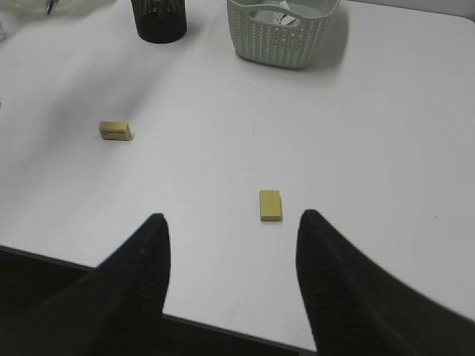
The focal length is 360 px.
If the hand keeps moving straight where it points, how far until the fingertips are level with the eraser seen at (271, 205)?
22.4 centimeters

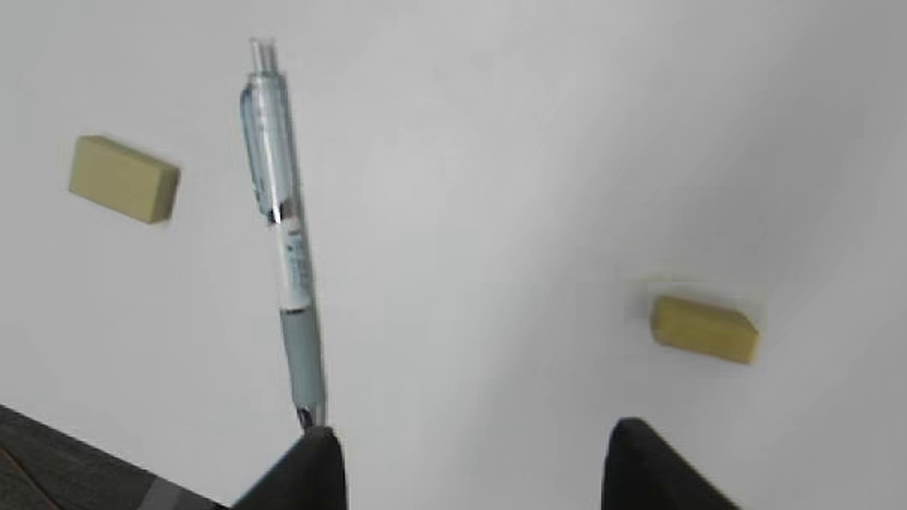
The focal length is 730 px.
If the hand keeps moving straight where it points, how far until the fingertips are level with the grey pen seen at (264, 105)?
15.0 centimeters

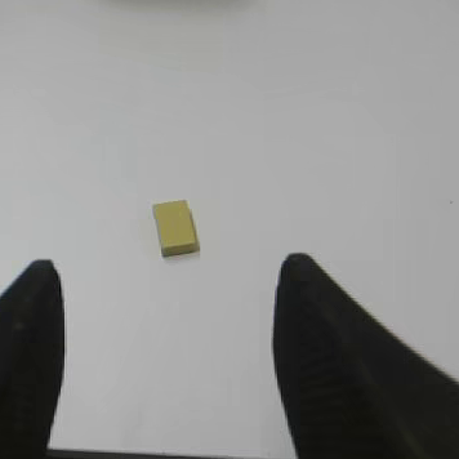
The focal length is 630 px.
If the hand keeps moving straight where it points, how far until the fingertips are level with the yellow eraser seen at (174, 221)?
23.1 centimeters

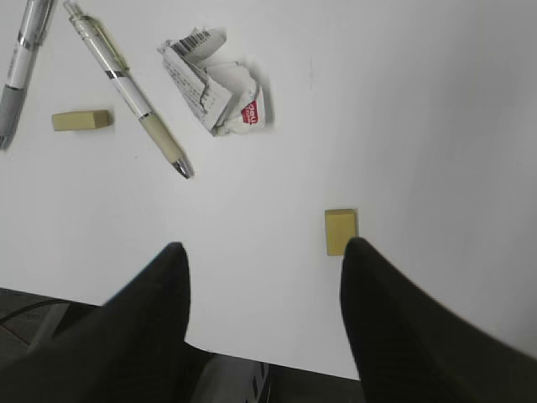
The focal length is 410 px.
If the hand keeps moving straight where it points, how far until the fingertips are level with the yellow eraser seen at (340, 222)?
15.7 centimeters

